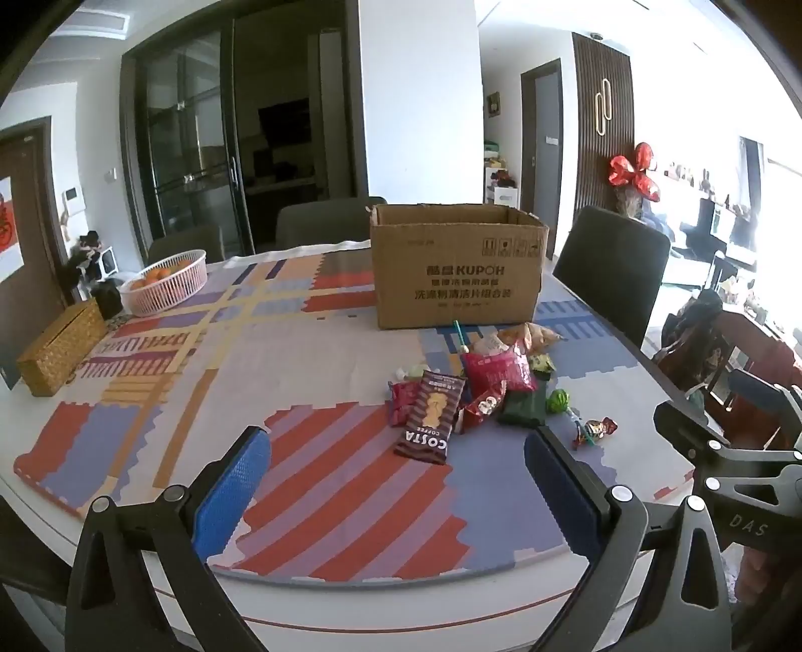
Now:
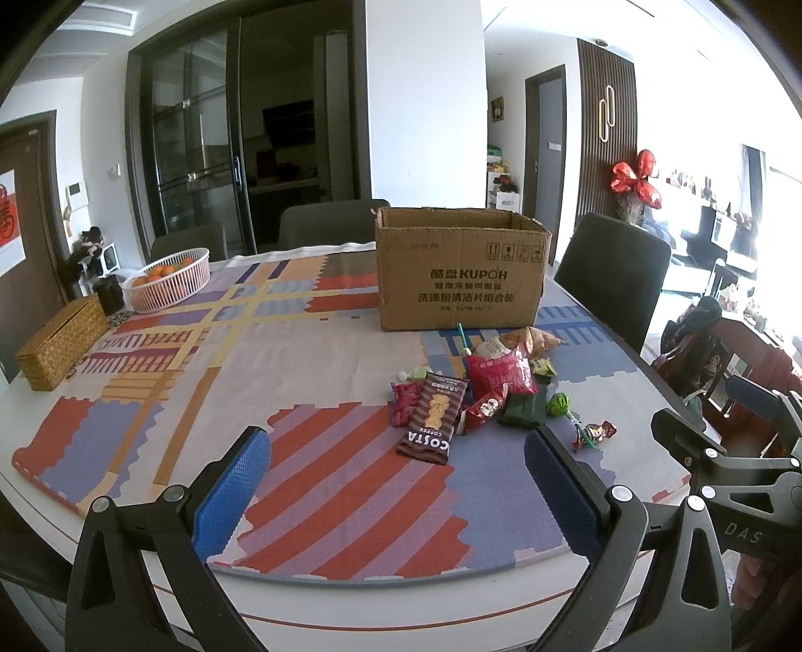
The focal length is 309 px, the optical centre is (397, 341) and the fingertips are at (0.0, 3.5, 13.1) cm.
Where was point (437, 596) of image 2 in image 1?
[436, 597]
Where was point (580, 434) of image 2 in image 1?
[581, 431]
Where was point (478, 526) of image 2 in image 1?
[477, 526]
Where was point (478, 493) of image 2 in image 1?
[478, 492]
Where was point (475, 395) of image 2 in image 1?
[473, 393]
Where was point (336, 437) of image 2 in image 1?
[334, 437]
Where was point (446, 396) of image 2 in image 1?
[443, 394]
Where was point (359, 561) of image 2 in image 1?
[358, 562]
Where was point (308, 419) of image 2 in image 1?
[306, 419]
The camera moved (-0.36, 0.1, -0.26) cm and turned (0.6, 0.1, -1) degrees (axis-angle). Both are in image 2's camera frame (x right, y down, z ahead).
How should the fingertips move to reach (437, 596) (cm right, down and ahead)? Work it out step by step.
In image 1: (436, 597)
Lens distortion: too large to triangulate
Depth ~ 15.6 cm
Right of the camera ~ 2.8 cm
Down from the camera ~ 17.5 cm
Offset = (right, down, depth) - fingertips = (2.8, 17.5, 15.6) - (0.0, 3.5, 13.1) = (2.8, 14.0, 2.5) cm
Between the fingers? no
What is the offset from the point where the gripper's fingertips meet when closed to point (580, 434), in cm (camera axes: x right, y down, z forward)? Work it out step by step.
In image 1: (581, 431)
Lens distortion: too large to triangulate
Depth ~ 25.0 cm
Right of the camera ~ 17.7 cm
Down from the camera ~ 9.0 cm
Offset = (right, down, depth) - fingertips = (17.7, 9.0, 25.0) - (0.0, 3.5, 13.1) = (17.7, 5.5, 11.9) cm
Between the fingers? no
